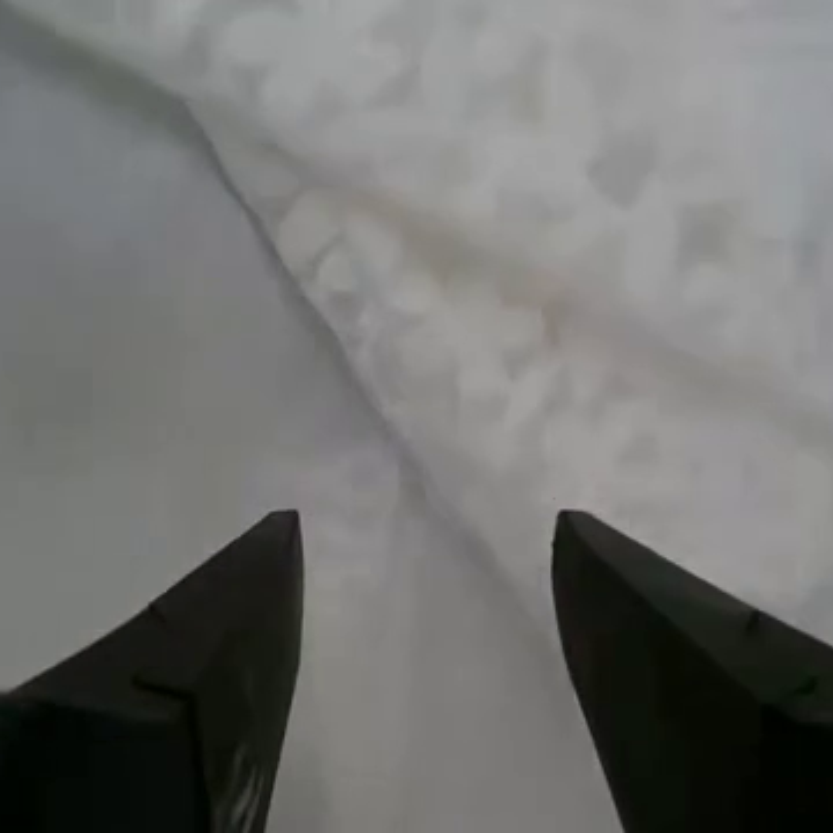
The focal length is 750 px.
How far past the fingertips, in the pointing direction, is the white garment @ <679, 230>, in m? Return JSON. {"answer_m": 0.090}
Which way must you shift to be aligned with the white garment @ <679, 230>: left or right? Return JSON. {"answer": "right"}
